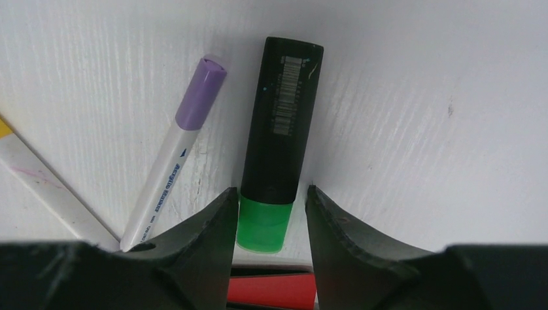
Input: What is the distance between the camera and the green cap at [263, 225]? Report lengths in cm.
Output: 13.6
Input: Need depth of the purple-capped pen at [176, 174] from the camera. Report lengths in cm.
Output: 14.1
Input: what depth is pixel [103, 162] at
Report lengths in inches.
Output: 5.6
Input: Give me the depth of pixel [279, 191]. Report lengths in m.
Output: 0.128
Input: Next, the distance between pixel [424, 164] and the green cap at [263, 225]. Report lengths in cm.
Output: 8.6
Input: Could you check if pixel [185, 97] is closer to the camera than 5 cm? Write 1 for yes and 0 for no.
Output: 0
